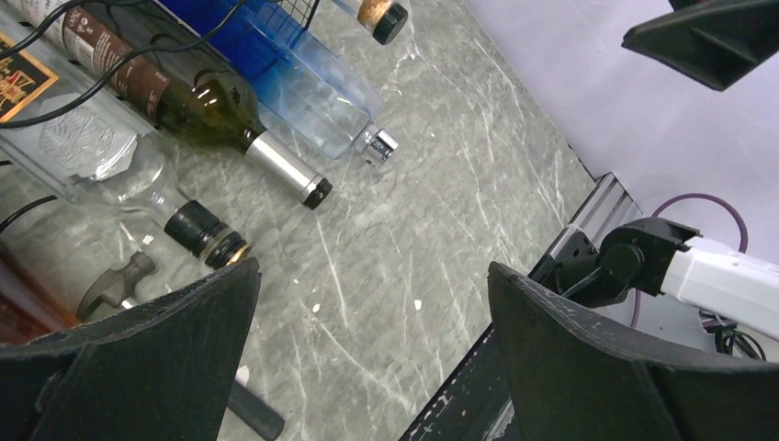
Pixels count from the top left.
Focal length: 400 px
Query: Am I, at my fingertips, closer than 10 centimetres to the black cap at pixel x=390, y=23?
Result: no
Query: From the jaws, how far left or right is the black handle? I need it in centimetres. Answer in a sentence.
Result: To be in line with the black handle, the fingertips should slide 9.6 centimetres to the left.
